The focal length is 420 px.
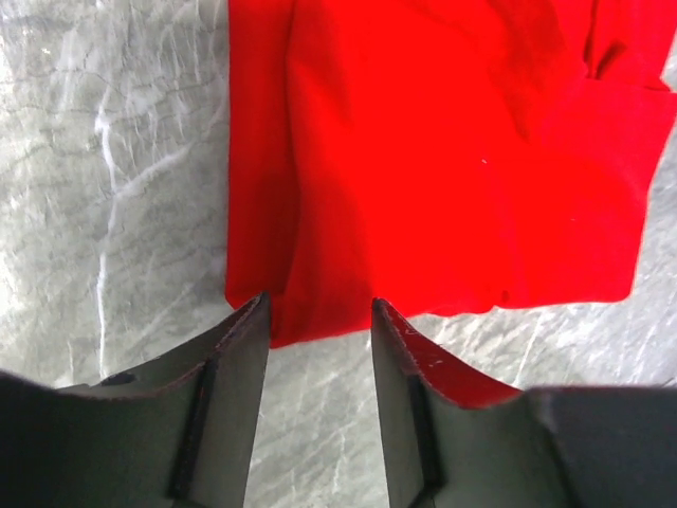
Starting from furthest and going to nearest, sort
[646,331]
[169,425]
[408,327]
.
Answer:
[646,331] > [408,327] > [169,425]

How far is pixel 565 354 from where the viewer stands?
34.9cm

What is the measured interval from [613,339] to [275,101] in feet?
1.292

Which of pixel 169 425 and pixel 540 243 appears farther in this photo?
pixel 540 243

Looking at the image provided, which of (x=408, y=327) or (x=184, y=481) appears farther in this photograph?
(x=408, y=327)

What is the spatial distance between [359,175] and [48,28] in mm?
111

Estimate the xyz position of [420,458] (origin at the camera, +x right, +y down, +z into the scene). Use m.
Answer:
(0.012, 0.030, 0.061)

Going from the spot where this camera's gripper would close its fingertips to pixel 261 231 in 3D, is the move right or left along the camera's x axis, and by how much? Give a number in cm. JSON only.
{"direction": "left", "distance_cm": 2.4}

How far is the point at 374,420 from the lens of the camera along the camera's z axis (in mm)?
252

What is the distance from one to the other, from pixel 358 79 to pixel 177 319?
12.0 cm

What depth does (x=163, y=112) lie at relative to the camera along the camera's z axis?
13.9 centimetres

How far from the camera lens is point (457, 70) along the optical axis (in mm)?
189

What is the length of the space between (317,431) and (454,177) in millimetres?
154

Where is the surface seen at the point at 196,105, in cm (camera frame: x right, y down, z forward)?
(-4.9, -5.3, 14.4)

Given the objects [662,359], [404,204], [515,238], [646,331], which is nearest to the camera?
[404,204]

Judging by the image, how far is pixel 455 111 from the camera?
19.4 cm

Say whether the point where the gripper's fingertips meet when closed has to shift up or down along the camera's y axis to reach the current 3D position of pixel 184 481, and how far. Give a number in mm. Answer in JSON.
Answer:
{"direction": "down", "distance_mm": 20}

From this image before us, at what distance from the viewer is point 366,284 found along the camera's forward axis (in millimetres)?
181

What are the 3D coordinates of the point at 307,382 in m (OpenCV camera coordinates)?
(-0.015, 0.065, 0.213)

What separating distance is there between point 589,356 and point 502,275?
21.2 cm

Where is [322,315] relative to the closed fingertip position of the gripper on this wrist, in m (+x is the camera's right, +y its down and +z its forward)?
(0.000, 0.006, 0.018)

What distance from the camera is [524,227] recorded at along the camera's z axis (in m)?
0.243

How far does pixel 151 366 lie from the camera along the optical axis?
0.083 metres

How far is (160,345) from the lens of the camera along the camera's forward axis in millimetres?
167

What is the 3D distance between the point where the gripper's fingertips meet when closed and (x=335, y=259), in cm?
2.5

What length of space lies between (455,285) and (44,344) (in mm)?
181

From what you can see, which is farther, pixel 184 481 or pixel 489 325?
pixel 489 325
